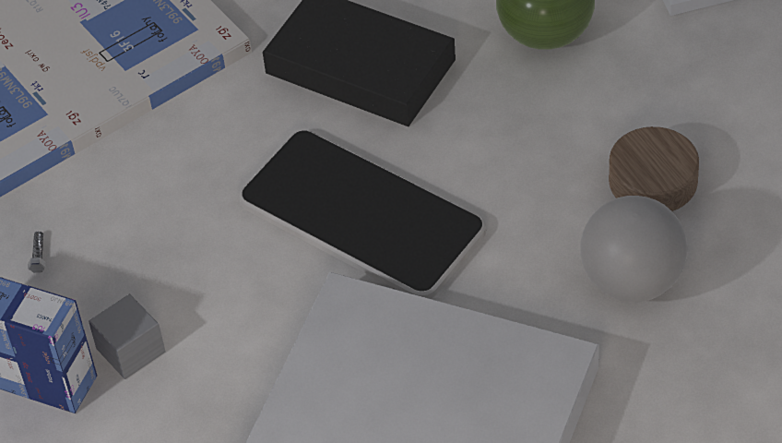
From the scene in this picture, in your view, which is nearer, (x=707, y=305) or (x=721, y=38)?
(x=707, y=305)

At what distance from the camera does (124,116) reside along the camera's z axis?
141.1 centimetres

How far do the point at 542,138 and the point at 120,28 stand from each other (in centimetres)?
28.6

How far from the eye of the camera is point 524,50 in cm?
143.7

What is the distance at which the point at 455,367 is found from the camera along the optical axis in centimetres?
125.6

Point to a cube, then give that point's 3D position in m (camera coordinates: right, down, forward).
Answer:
(127,336), at (-0.150, 0.065, 1.278)

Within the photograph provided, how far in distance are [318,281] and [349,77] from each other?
14.5cm

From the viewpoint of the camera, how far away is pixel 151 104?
55.93 inches

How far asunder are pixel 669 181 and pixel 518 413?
19.0 cm

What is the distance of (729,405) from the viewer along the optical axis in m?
1.26

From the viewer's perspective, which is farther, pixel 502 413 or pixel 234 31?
pixel 234 31

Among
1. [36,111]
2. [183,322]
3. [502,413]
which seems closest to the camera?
[502,413]

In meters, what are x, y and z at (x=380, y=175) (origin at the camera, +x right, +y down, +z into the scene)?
(-0.006, -0.028, 1.368)

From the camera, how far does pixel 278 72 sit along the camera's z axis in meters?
1.43

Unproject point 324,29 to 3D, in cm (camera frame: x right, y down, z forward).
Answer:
(-4.3, -12.2, 142.9)

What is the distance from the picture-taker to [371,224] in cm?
134.5

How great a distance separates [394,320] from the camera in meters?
1.28

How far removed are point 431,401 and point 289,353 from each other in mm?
102

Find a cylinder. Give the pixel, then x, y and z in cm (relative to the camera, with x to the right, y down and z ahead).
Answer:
(655,166), at (15.8, -3.3, 134.3)
